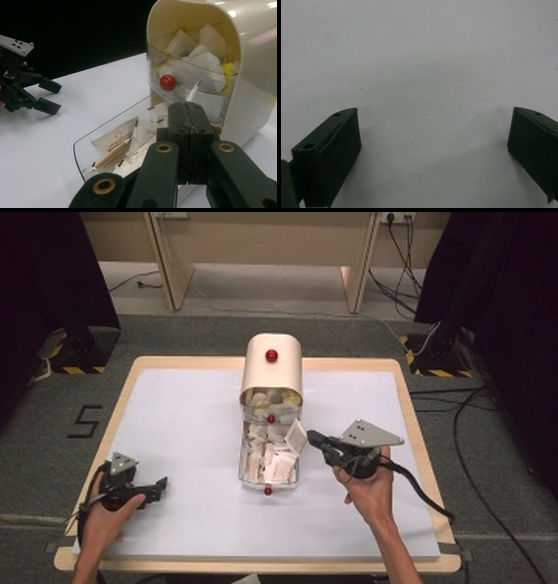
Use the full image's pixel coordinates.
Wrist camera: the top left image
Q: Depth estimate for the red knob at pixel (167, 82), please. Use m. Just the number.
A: 0.189
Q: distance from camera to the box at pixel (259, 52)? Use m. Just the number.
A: 0.160
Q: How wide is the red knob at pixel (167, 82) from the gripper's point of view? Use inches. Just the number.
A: 0.7
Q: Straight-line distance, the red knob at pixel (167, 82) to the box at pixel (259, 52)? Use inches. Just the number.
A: 3.4
